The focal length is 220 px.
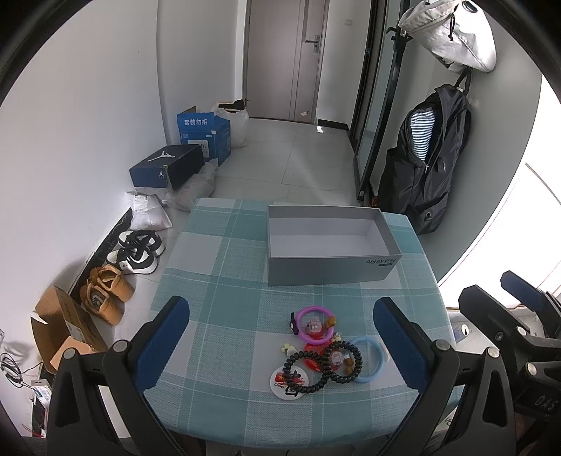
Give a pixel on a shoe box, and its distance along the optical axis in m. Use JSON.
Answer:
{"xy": [167, 169], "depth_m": 0.823}

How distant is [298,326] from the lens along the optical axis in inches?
9.59

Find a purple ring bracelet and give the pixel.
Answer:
(313, 323)

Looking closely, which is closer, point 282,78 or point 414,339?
point 414,339

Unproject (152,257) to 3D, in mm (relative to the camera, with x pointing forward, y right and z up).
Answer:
(749, -505, -75)

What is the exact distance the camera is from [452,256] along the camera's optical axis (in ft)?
1.417

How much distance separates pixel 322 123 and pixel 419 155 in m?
2.090

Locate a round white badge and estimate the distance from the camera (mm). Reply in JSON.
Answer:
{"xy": [286, 381], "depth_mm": 198}

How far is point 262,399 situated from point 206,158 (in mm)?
1405

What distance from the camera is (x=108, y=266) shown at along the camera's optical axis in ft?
2.077

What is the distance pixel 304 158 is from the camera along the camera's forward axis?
153.5 centimetres

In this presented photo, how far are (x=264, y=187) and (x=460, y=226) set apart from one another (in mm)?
1016

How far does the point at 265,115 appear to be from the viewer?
7.361ft

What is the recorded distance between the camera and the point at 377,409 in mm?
176

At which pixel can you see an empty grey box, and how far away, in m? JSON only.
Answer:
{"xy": [330, 243], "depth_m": 0.346}

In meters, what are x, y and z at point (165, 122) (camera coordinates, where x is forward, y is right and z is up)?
(1.055, -0.709, 0.721)

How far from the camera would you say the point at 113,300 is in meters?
0.588

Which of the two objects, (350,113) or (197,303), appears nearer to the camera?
(197,303)

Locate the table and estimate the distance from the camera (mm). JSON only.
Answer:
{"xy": [217, 281], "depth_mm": 289}

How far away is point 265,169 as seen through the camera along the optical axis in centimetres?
136.8

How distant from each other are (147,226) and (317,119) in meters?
2.123

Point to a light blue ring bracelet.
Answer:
(372,358)

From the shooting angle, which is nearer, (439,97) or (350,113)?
(439,97)
